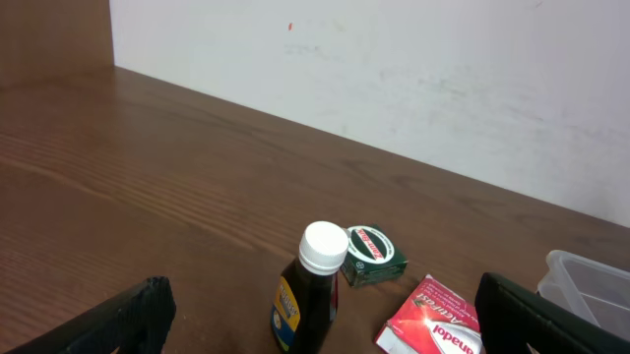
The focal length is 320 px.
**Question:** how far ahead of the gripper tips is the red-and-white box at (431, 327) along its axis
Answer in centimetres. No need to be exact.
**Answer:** Approximately 11 centimetres

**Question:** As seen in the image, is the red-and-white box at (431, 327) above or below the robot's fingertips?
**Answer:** Below

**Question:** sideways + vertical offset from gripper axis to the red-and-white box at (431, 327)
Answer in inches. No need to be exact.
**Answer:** Right: 4 inches; down: 6 inches

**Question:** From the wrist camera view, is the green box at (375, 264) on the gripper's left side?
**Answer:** No

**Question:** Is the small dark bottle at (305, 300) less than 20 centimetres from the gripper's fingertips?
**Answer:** Yes

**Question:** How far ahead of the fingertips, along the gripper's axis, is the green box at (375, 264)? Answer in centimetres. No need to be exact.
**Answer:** Approximately 17 centimetres

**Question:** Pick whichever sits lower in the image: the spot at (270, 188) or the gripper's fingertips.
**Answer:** The gripper's fingertips

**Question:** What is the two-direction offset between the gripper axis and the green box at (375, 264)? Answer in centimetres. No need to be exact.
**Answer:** Right: 6 centimetres; down: 14 centimetres

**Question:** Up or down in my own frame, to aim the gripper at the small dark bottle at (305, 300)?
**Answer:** Down

